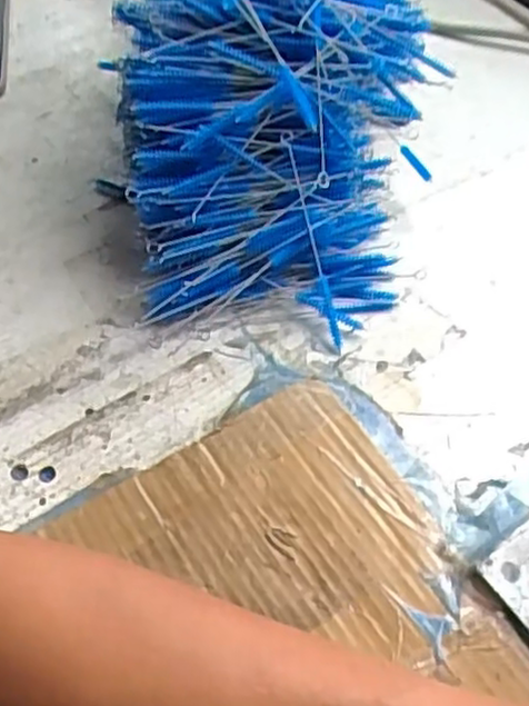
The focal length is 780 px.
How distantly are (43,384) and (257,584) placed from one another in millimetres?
168

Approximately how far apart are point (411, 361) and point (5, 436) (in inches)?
9.00

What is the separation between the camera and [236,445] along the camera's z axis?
15.99 inches

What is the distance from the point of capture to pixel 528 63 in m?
0.627

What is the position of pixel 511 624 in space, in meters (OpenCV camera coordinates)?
(0.112, 0.123, 0.349)

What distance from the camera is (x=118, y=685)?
277 mm

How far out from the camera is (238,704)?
27.8cm

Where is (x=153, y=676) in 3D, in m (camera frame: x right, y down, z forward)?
(-0.040, 0.116, 0.279)

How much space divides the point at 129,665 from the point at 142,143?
29.3 centimetres

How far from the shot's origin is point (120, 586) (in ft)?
0.962

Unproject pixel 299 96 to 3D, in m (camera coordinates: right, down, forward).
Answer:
(0.020, -0.147, 0.447)

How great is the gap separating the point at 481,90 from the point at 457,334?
24.7 centimetres

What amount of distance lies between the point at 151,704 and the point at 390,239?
31.1 cm

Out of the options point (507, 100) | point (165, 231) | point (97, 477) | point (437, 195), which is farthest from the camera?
point (507, 100)

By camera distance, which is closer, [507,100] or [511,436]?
[511,436]

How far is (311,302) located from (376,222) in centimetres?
6.5

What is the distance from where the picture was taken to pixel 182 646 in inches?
11.18

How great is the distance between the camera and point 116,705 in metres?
0.276

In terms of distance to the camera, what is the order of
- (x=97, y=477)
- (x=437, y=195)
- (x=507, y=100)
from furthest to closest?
(x=507, y=100)
(x=437, y=195)
(x=97, y=477)

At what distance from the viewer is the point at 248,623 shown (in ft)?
0.984

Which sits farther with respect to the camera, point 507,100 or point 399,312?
point 507,100

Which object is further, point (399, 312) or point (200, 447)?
point (399, 312)

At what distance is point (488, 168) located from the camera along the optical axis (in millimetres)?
555
